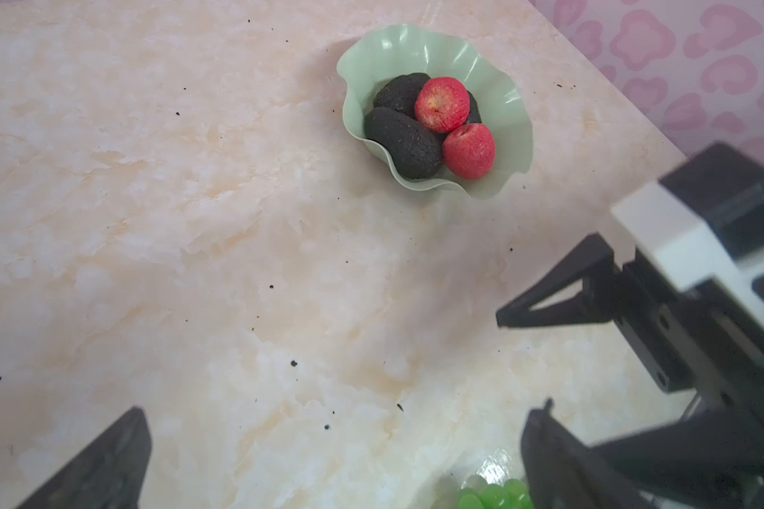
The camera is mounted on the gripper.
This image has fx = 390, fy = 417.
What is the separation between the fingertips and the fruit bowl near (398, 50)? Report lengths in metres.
0.446 m
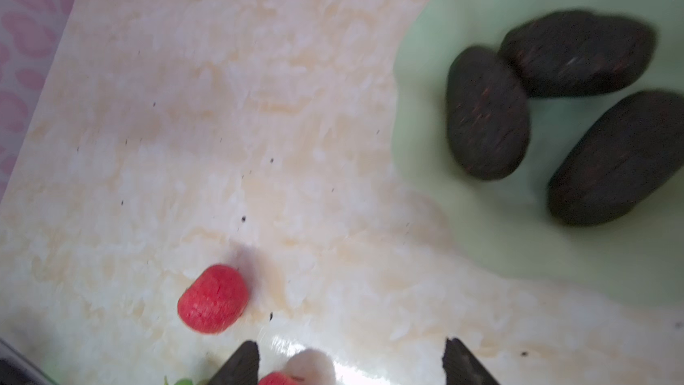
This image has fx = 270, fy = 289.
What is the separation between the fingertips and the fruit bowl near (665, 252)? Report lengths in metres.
0.178 m
